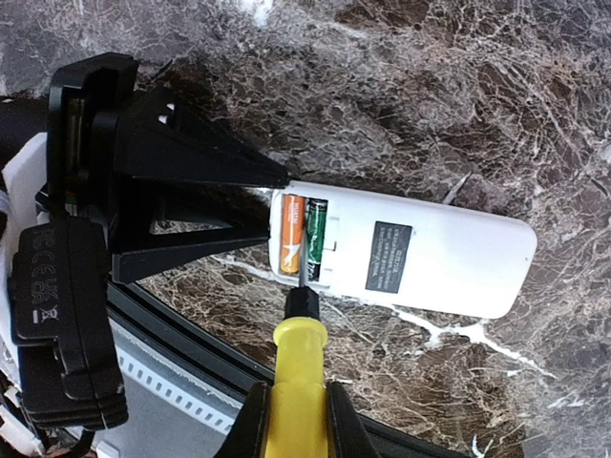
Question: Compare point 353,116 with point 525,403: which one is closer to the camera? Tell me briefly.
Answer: For point 353,116 versus point 525,403, closer to the camera is point 353,116.

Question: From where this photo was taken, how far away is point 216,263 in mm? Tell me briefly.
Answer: The camera sees point 216,263 at a depth of 192 mm.

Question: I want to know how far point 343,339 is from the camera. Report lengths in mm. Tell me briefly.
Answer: Point 343,339 has a depth from the camera of 196 mm.

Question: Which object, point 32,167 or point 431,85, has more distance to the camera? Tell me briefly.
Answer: As for point 32,167 and point 431,85, the farther away is point 431,85.

